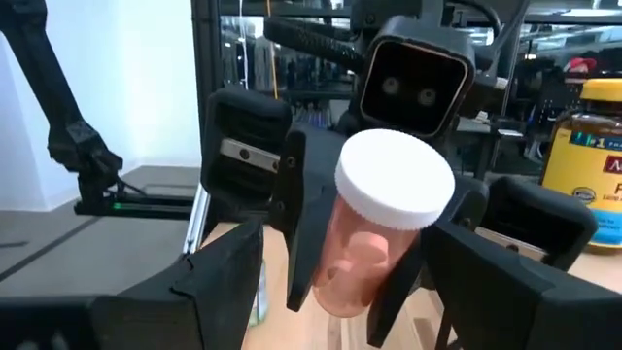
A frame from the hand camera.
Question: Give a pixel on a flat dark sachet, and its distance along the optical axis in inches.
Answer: The camera can't see the flat dark sachet from here.

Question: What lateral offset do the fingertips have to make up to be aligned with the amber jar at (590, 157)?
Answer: right 7.7 inches

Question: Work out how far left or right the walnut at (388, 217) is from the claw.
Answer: There isn't a walnut in this view.

